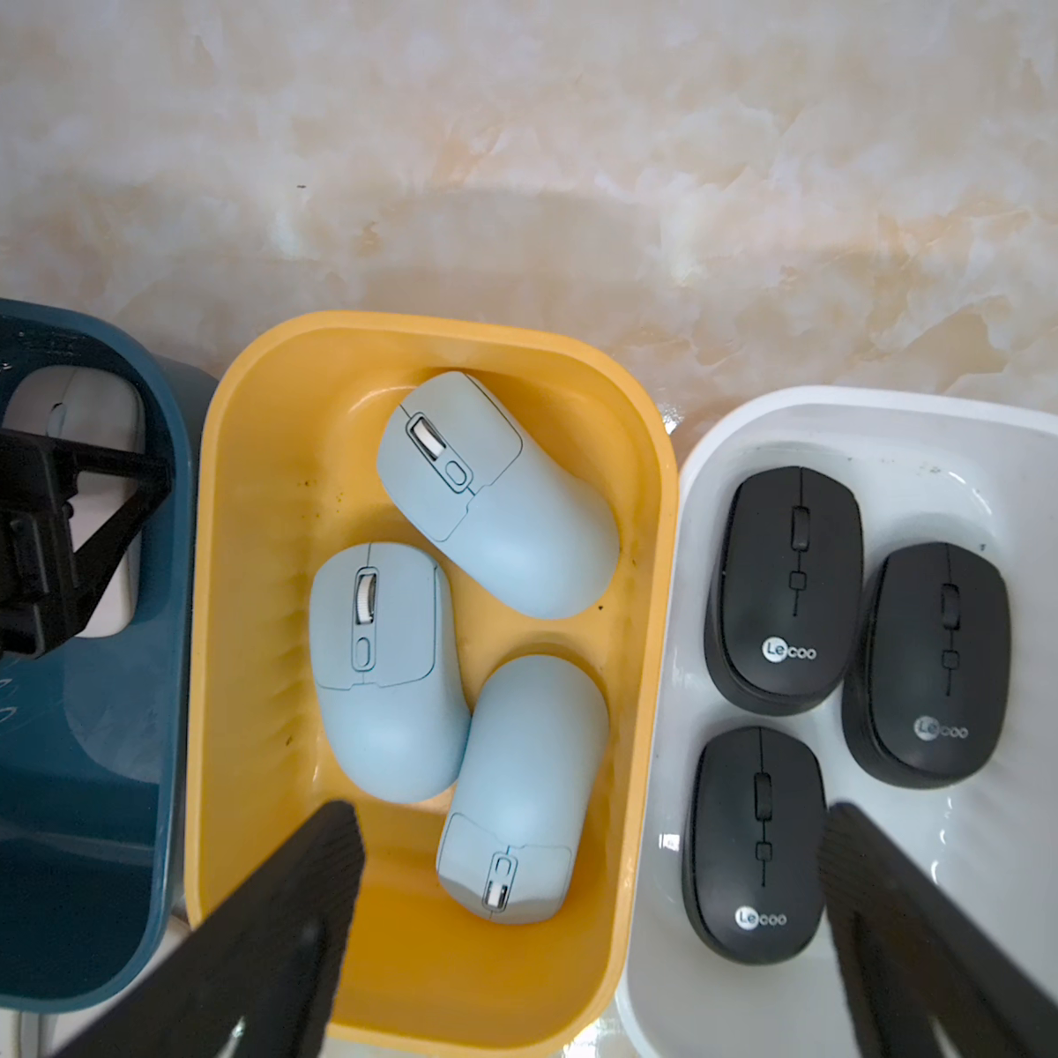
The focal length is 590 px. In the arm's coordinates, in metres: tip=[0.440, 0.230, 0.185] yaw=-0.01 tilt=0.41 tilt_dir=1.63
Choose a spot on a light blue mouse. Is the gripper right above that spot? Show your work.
Light blue mouse: pixel (383, 629)
Where the gripper would land: (607, 615)
Error right in the image ~ -0.088 m
Error up in the image ~ -0.001 m
Image right, in the arm's axes = (cos(yaw), sin(yaw)) = (cos(-0.01), sin(-0.01)) = (1.000, -0.010)
Image up, in the arm's axes = (-sin(yaw), cos(yaw)) = (0.010, 1.000)
Move = error right * image right + error up * image up = -0.088 * (1.000, -0.010) + (-0.001) * (0.010, 1.000) = (-0.088, 0.000) m
New position = tip + move = (0.440, 0.230) + (-0.088, 0.000) = (0.352, 0.230) m
Length of the move = sqrt((-0.088)**2 + 0.000**2) = 0.088 m
Lined up (within 0.02 m)? 0.088 >= 0.02, so no
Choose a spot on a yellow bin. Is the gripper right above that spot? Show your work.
Yellow bin: pixel (453, 982)
Where the gripper would land: (607, 615)
Error right in the image ~ -0.060 m
Error up in the image ~ -0.131 m
Image right, in the arm's axes = (cos(yaw), sin(yaw)) = (cos(-0.01), sin(-0.01)) = (1.000, -0.010)
Image up, in the arm's axes = (-sin(yaw), cos(yaw)) = (0.010, 1.000)
Move = error right * image right + error up * image up = -0.060 * (1.000, -0.010) + (-0.131) * (0.010, 1.000) = (-0.061, -0.130) m
New position = tip + move = (0.440, 0.230) + (-0.061, -0.130) = (0.379, 0.100) m
Length of the move = sqrt((-0.061)**2 + (-0.130)**2) = 0.144 m
Lined up (within 0.02 m)? 0.144 >= 0.02, so no
